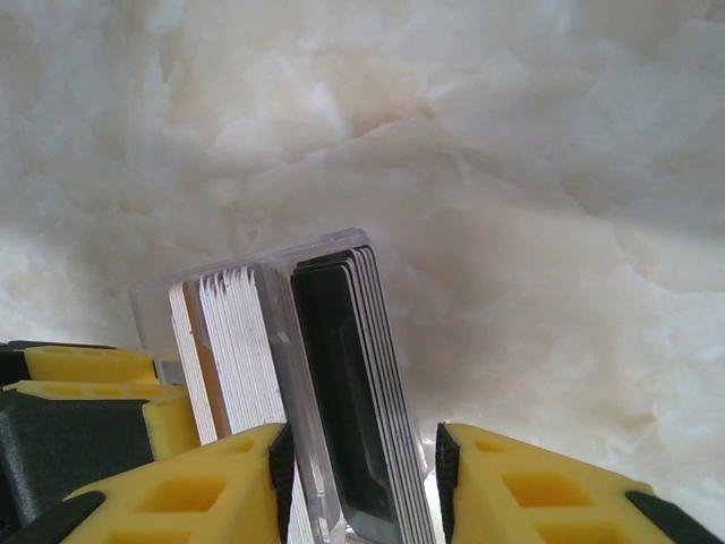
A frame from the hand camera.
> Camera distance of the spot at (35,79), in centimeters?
22
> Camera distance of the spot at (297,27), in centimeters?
17
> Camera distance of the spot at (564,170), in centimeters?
15
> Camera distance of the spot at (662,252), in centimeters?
14
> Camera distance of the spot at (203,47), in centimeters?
19
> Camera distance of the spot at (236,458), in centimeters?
7
